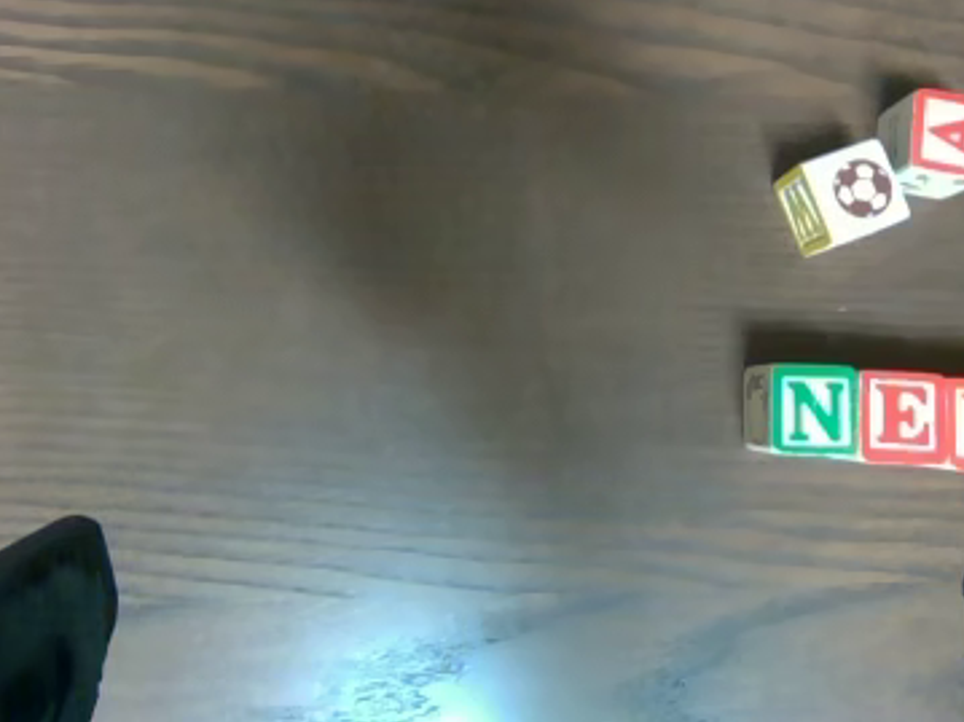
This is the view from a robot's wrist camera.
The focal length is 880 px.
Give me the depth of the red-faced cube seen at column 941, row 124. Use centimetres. 30.5 cm
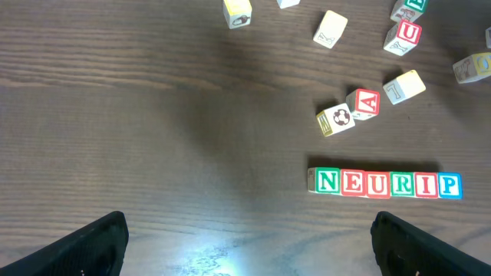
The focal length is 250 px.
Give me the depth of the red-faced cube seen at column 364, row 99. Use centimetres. 30.5 cm
